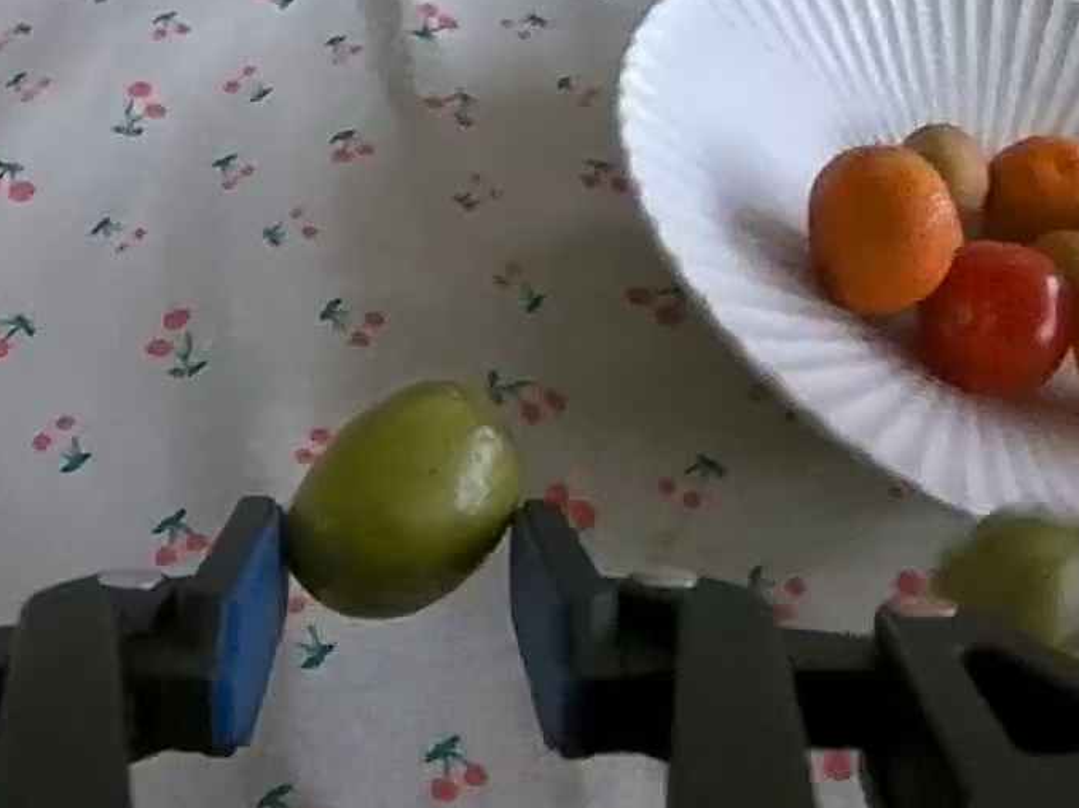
- Which is it in the photo: is the white ribbed plate seen at (816, 37) up or down from the green fruit seen at (407, 520)?
1) up
2) down
- 1
- The red fruit seen at (993, 313) is fixed in place; which horizontal direction should the green fruit seen at (407, 520) be shifted to reach it?
1) left
2) right
- 2
- Does the green fruit seen at (407, 520) have a width smaller than 7cm?
1) Yes
2) No
- 1
- If the robot picked up the red fruit seen at (993, 313), which horizontal direction would it need to carry it to reach the white ribbed plate seen at (816, 37)?
1) right
2) left
- 2
